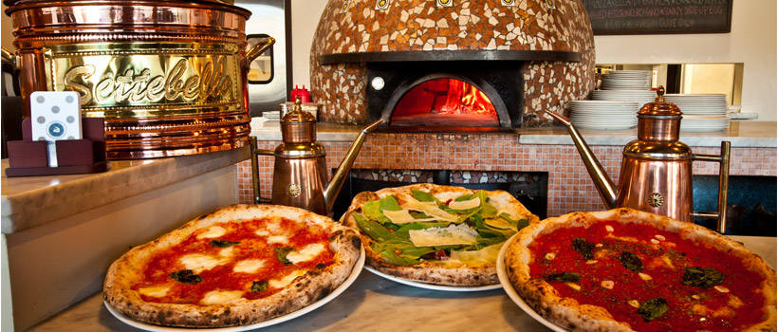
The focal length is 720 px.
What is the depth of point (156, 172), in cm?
107.7
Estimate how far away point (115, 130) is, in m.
1.095
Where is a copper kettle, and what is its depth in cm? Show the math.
Location: (655, 166)
Endpoints: (546, 111), (725, 194)
Apparent size = sqrt((725 - 546)**2 + (194 - 111)**2) = 197 px
Actual size ~ 30.6 cm
Depth = focal length * actual size / apparent size = 720 * 30.6 / 197 = 111.8 cm
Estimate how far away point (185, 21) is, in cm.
110.9
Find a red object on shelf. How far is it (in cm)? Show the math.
Location: (66, 152)
Endpoints: (9, 159), (104, 145)
Apparent size = sqrt((104 - 9)**2 + (159 - 145)**2) = 96 px
Actual size ~ 13.1 cm
Depth = focal length * actual size / apparent size = 720 * 13.1 / 96 = 98.2 cm
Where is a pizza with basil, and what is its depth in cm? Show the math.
Location: (232, 267)
Endpoints: (103, 292), (360, 243)
Apparent size = sqrt((360 - 103)**2 + (292 - 243)**2) = 262 px
Actual size ~ 35.3 cm
Depth = focal length * actual size / apparent size = 720 * 35.3 / 262 = 97.0 cm
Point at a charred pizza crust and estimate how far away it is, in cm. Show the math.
Location: (430, 267)
Endpoints: (341, 221), (536, 221)
Apparent size = 536 - 341 = 195 px
Actual size ~ 26.0 cm
Depth = focal length * actual size / apparent size = 720 * 26.0 / 195 = 96.0 cm
